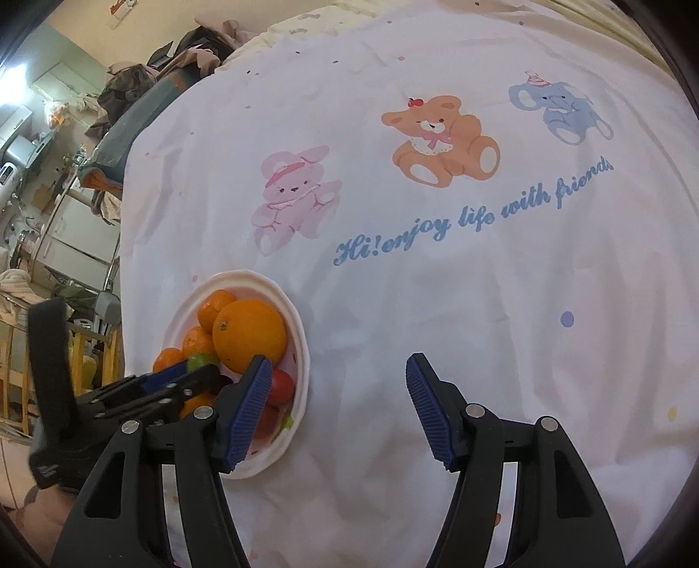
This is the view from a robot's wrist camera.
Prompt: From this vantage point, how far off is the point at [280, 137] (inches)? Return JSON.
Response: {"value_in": 12.8}

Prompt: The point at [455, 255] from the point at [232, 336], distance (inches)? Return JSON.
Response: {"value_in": 6.8}

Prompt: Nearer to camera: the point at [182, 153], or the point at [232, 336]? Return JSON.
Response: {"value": "point at [232, 336]"}

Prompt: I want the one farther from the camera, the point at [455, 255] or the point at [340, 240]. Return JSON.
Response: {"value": "point at [340, 240]"}

